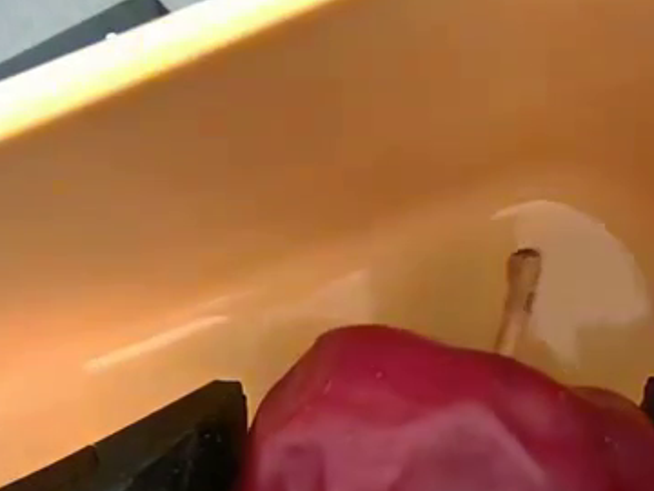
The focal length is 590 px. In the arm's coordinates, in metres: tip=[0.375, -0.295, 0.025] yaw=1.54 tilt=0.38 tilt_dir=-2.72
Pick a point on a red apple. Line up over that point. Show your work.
Red apple: pixel (456, 480)
Where the gripper would land: (454, 393)
Offset right in the picture ~ 0.003 m
Offset up in the picture ~ -0.005 m
Picture right, in the arm's axes = (cos(yaw), sin(yaw)) = (cos(1.54), sin(1.54)) = (0.031, 1.000)
Picture up, in the arm's axes = (-sin(yaw), cos(yaw)) = (-1.000, 0.031)
Move = offset right * picture right + offset up * picture up = 0.003 * (0.031, 1.000) + (-0.005) * (-1.000, 0.031) = (0.005, 0.003) m
New position = tip + move = (0.375, -0.295) + (0.005, 0.003) = (0.380, -0.292) m
Distance to move = sqrt(0.005**2 + 0.003**2) = 0.006 m
Lined up before moving (within 0.02 m)? 0.006 < 0.02, so yes
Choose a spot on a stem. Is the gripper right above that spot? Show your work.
Stem: pixel (518, 290)
Where the gripper would land: (454, 393)
Offset right in the picture ~ 0.012 m
Offset up in the picture ~ 0.018 m
Picture right, in the arm's axes = (cos(yaw), sin(yaw)) = (cos(1.54), sin(1.54)) = (0.031, 1.000)
Picture up, in the arm's axes = (-sin(yaw), cos(yaw)) = (-1.000, 0.031)
Move = offset right * picture right + offset up * picture up = 0.012 * (0.031, 1.000) + 0.018 * (-1.000, 0.031) = (-0.018, 0.013) m
New position = tip + move = (0.375, -0.295) + (-0.018, 0.013) = (0.357, -0.282) m
Distance to move = sqrt((-0.018)**2 + 0.013**2) = 0.022 m
Lined up (within 0.02 m)? 0.022 >= 0.02, so no
